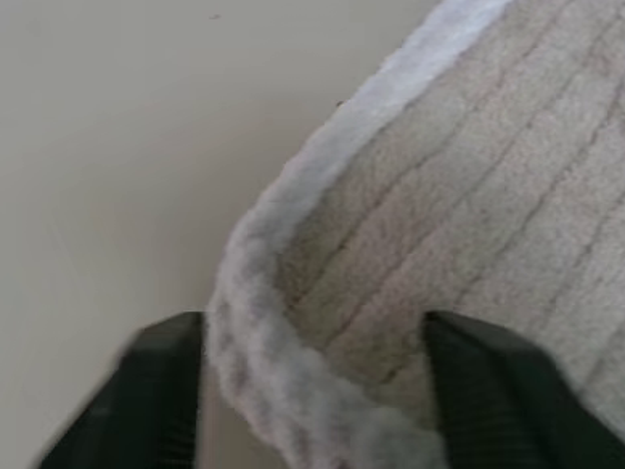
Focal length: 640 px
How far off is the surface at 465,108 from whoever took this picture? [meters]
Around 0.126 m
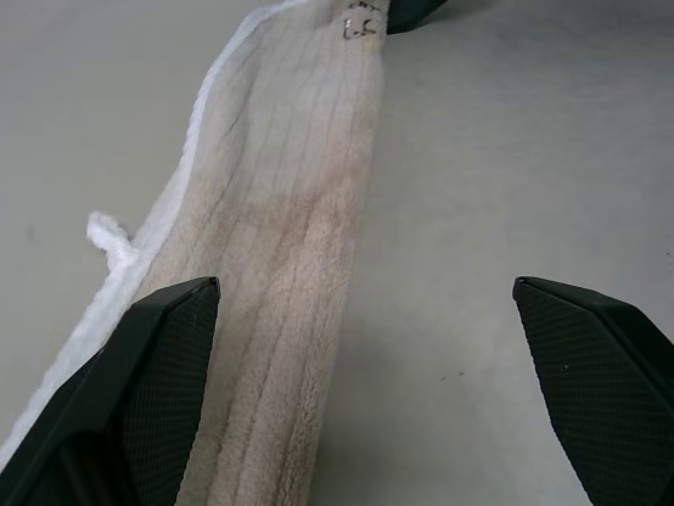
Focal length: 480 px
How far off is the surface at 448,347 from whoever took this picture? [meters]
Around 0.164 m
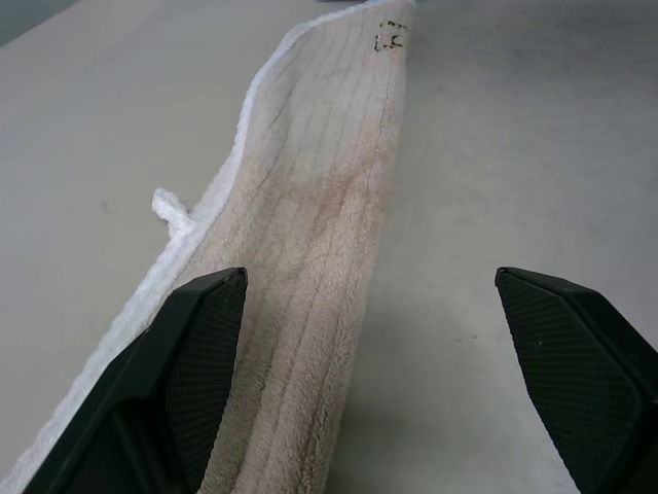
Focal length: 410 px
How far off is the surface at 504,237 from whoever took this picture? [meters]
Around 0.176 m
